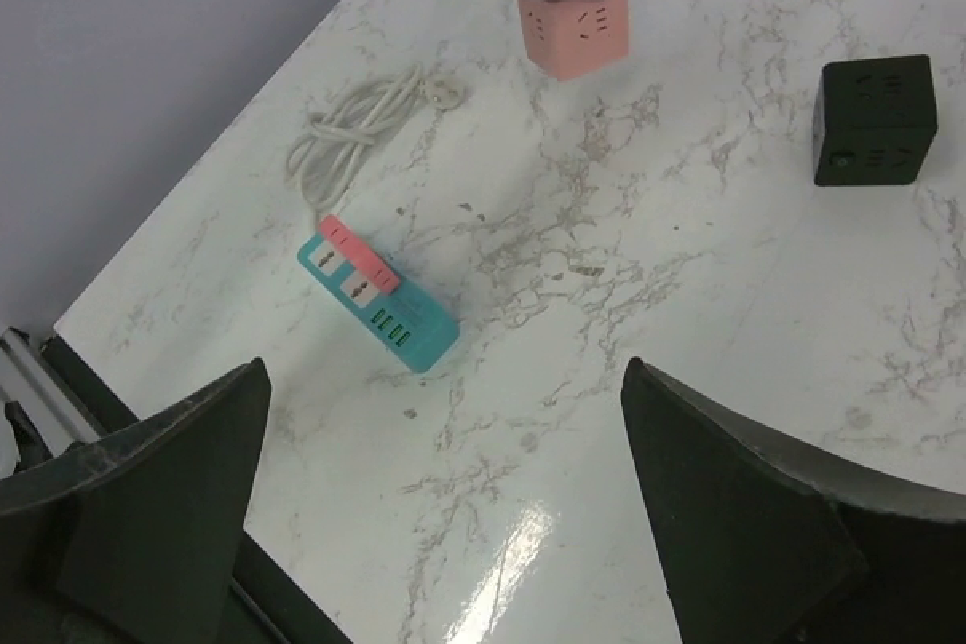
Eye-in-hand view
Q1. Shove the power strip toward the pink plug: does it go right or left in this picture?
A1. Right

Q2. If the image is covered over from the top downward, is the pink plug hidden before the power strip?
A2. Yes

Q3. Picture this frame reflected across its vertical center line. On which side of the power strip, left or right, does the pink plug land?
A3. Left

